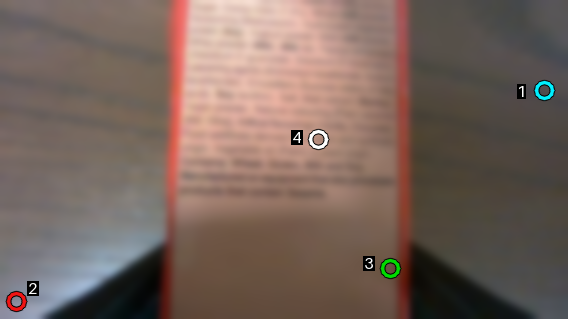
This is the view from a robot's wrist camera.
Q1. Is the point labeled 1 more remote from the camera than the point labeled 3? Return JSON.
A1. {"estimate": true}

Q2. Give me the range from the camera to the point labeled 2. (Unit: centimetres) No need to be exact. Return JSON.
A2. {"estimate_cm": 10}

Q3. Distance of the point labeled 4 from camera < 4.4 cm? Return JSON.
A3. {"estimate": false}

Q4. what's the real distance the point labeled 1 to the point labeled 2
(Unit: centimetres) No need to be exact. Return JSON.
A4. {"estimate_cm": 22}

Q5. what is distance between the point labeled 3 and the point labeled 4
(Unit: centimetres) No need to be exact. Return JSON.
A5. {"estimate_cm": 4}

